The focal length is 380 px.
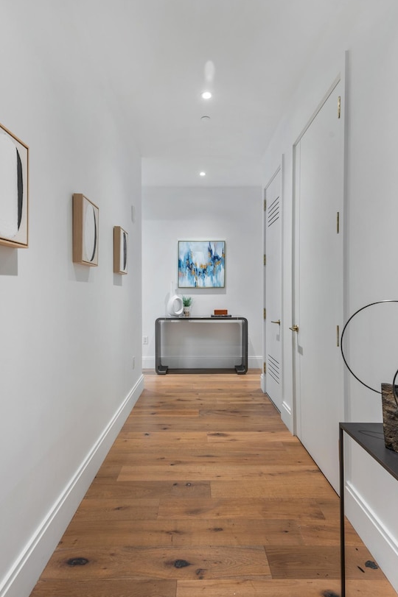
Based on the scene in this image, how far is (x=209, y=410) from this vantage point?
351cm

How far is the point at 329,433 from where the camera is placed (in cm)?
208

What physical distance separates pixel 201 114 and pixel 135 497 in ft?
9.31

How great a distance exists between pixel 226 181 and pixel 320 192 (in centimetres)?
310

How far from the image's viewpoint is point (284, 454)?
250 cm

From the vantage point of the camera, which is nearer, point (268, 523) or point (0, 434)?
point (0, 434)

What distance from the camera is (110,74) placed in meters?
2.58

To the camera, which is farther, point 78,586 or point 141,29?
point 141,29

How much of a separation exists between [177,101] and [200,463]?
2622mm

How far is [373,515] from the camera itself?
4.95ft

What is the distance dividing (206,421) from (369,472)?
1799 millimetres

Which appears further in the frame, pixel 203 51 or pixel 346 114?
pixel 203 51

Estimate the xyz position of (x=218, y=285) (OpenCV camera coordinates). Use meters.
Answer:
(0.28, -0.18, 5.42)

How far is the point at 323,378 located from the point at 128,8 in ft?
7.28

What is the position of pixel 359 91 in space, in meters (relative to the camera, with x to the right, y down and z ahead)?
(0.71, -0.91, 1.69)

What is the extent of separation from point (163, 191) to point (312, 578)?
4910mm

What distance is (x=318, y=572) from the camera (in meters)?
1.42

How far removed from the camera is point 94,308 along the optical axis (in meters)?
2.31

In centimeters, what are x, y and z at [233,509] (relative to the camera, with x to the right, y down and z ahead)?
(17, 107, 185)

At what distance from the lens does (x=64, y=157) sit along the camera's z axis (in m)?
1.82

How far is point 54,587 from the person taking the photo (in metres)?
1.36

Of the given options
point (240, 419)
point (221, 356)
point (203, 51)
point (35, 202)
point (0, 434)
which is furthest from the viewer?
point (221, 356)

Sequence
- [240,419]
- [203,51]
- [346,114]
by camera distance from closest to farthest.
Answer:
[346,114] → [203,51] → [240,419]
